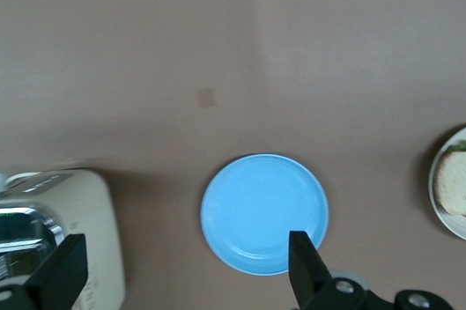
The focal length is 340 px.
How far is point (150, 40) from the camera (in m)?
0.543
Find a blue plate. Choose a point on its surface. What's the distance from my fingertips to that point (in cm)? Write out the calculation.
Where the fingertips would meet: at (190, 240), depth ≈ 16.4 cm
Blue plate: at (262, 197), depth ≈ 55.4 cm
Forward = object depth - fingertip depth = 55.4 - 16.4 = 39.0 cm
Right of the fingertips ≈ 9.4 cm
Down from the fingertips ≈ 7.8 cm
Straight-line distance = sqrt(forward^2 + right^2 + down^2) = sqrt(39.0^2 + 9.4^2 + 7.8^2) = 40.9 cm
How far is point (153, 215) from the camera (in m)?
0.565
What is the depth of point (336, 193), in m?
0.555
